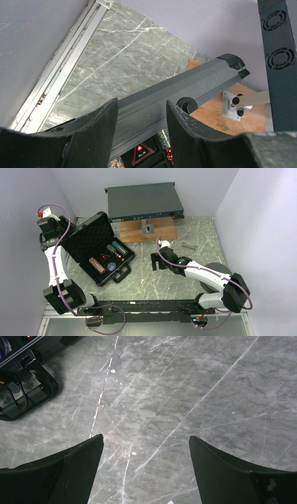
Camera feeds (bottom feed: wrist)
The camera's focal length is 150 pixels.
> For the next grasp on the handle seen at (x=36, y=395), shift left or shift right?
left
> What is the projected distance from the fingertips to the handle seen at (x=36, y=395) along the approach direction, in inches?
4.4
